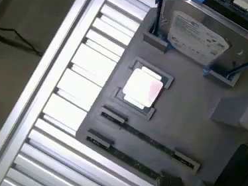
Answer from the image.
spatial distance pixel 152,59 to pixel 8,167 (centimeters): 25
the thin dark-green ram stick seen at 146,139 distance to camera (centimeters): 34
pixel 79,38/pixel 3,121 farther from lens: pixel 3,121
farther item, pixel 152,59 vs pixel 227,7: pixel 152,59
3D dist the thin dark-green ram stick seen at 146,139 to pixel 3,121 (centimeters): 109
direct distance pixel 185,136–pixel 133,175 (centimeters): 9
